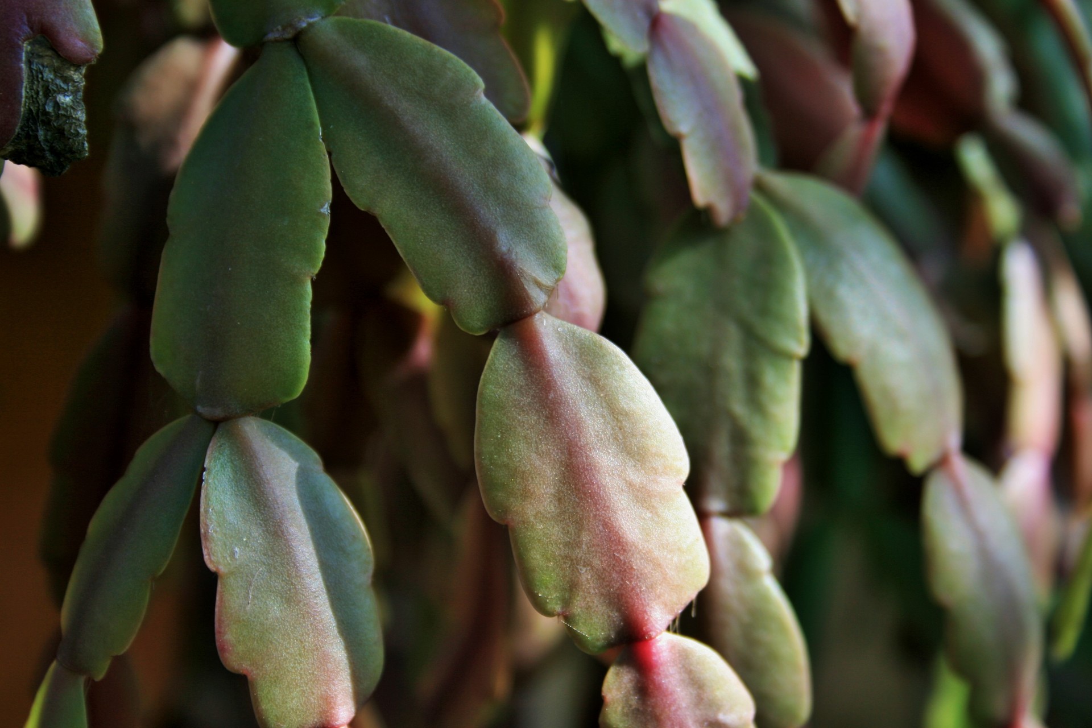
how far away is the surface at (579, 402) from the camera in this shot
A) 15.4 cm
B) 29.6 cm
Answer: A
what depth is the pink-tinged leaf segment at (244, 245) at
A) 15.4 cm
B) 9.6 cm
C) 6.0 cm
Answer: A
What is the depth value of the surface at (529, 16)?
A) 12.7 cm
B) 19.8 cm
Answer: B
Am I right that the surface at (17, 207) is closer to the camera than the surface at (326, 161), or not?
A) No
B) Yes
Answer: A
I want to know how far the pink-tinged leaf segment at (244, 245) is from the surface at (529, 16).
A) 4.1 cm
B) 2.6 cm
C) 1.6 cm
D) 6.7 cm
Answer: D
